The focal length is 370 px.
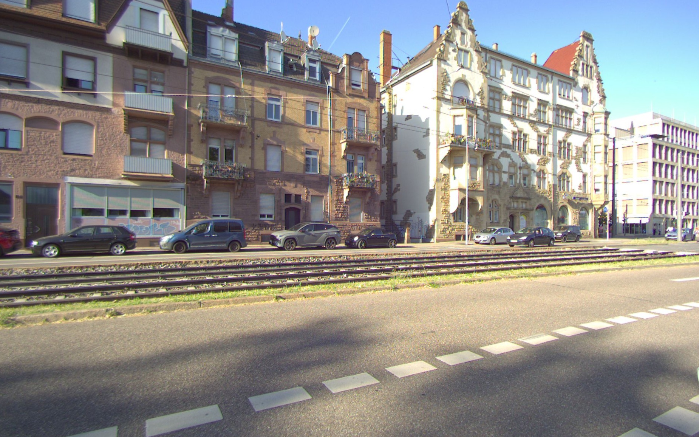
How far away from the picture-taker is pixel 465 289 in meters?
7.75

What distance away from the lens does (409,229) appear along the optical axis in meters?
36.5

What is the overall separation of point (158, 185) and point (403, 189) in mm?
22458

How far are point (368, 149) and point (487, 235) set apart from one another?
12.0 metres

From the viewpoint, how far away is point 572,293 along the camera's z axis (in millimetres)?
7408

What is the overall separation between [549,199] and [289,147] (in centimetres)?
3144

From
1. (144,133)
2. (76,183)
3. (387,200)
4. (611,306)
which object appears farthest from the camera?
(387,200)

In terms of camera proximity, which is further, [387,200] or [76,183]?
[387,200]

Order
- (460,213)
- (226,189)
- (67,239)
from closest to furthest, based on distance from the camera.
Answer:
(67,239), (226,189), (460,213)

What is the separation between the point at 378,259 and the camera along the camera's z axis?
14.3 m

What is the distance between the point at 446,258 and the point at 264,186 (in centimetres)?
1505

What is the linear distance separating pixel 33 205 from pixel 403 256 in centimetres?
1989

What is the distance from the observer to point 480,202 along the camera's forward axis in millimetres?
36375

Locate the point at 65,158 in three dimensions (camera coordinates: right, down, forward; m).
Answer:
(-15.67, -3.16, 20.84)

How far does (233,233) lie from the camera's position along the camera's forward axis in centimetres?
2047

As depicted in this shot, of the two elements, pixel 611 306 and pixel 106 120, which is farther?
pixel 106 120

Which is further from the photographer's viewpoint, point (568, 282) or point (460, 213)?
point (460, 213)

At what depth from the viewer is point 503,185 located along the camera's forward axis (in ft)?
126

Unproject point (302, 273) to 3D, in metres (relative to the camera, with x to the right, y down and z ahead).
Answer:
(-1.37, 1.55, 10.94)

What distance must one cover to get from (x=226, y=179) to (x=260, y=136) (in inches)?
152

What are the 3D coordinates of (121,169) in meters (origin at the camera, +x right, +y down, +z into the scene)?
(-13.02, -2.66, 21.44)

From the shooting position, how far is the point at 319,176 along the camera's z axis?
28320 mm

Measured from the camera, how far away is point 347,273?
37.4ft
